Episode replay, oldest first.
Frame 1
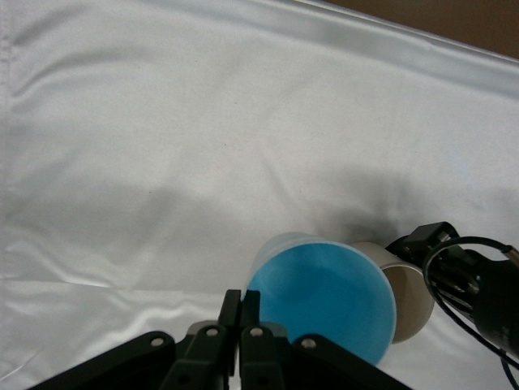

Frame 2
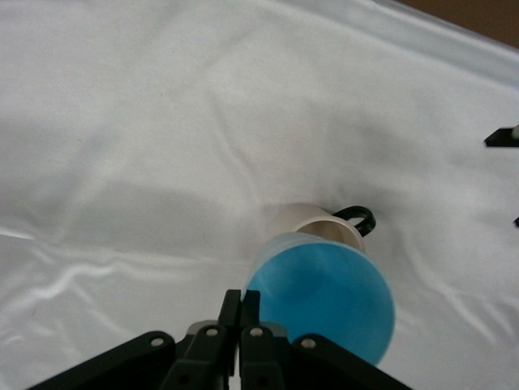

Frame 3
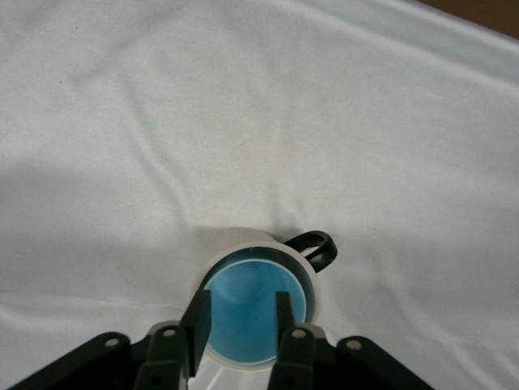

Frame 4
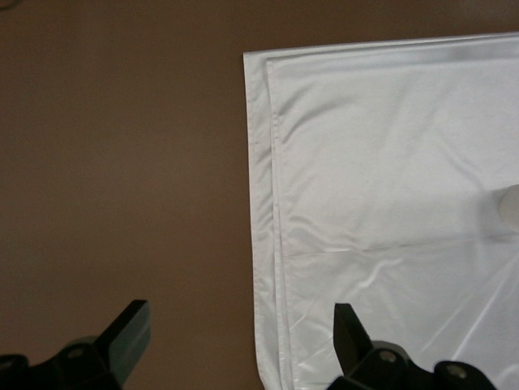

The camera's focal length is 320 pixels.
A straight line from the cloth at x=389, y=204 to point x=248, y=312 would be 32.4 centimeters long.
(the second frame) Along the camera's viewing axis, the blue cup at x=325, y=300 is 21.7 centimeters out.
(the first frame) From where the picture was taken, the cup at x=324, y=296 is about 21.7 centimeters away.
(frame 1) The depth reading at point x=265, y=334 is 11.7 centimeters.
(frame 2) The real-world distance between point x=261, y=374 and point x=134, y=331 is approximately 36.2 centimeters.
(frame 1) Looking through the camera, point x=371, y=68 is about 36.3 centimeters away.
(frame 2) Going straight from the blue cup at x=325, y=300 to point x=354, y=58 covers 28.6 centimeters.
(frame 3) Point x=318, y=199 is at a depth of 30.8 centimeters.
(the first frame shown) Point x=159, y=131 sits 34.9 centimeters from the camera.
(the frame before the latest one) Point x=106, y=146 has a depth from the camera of 27.3 centimeters.
